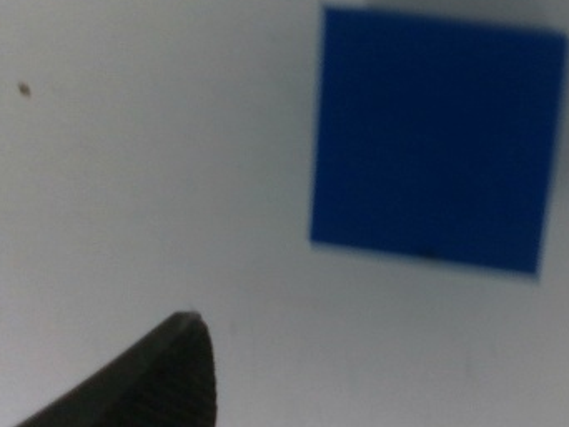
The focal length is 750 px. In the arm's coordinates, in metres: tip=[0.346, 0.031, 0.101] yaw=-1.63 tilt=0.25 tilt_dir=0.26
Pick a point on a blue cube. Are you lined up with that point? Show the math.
Blue cube: pixel (438, 137)
Where the gripper would land: (446, 247)
Error right in the image ≈ -0.001 m
Error up in the image ≈ 0.035 m
Image right, in the arm's axes = (cos(yaw), sin(yaw)) = (cos(-1.63), sin(-1.63)) = (-0.059, -0.998)
Image up, in the arm's axes = (-sin(yaw), cos(yaw)) = (0.998, -0.059)
Move = error right * image right + error up * image up = -0.001 * (-0.059, -0.998) + 0.035 * (0.998, -0.059) = (0.035, -0.001) m
Target = tip + move = (0.346, 0.031) + (0.035, -0.001) = (0.381, 0.030) m
Length of the move = sqrt(0.035^2 + (-0.001)^2) = 0.035 m
Lined up (within 0.02 m)? 0.035 >= 0.02, so no
